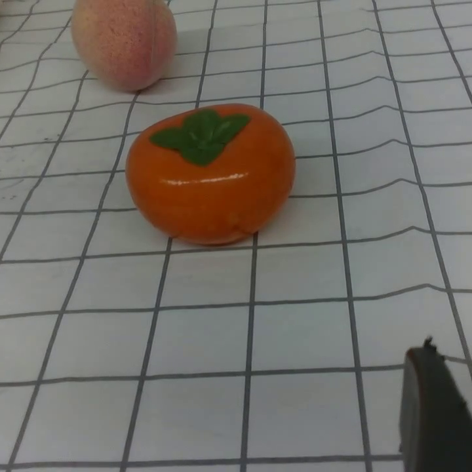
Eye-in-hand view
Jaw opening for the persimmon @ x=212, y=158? About 8.5 centimeters
